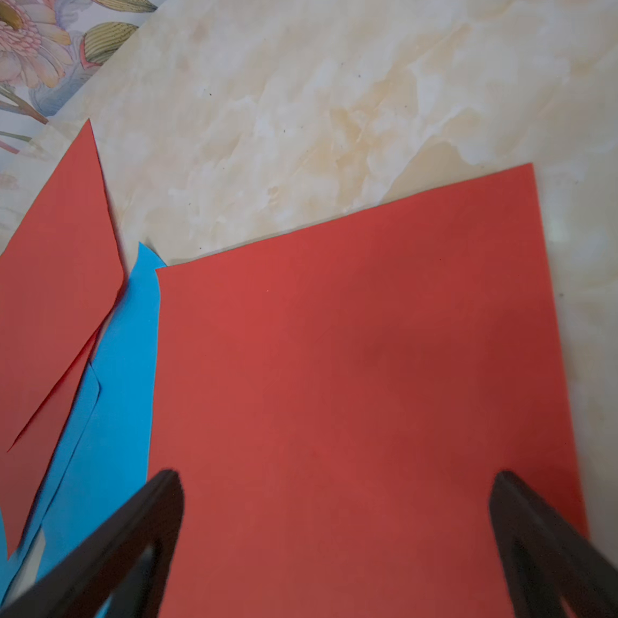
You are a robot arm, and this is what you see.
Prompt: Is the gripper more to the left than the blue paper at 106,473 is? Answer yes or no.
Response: no

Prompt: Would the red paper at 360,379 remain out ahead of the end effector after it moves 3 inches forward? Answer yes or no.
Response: no

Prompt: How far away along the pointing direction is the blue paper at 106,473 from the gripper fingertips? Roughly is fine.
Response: approx. 0.08 metres

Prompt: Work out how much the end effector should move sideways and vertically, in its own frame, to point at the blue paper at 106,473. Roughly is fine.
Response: left by 0.13 metres and down by 0.09 metres

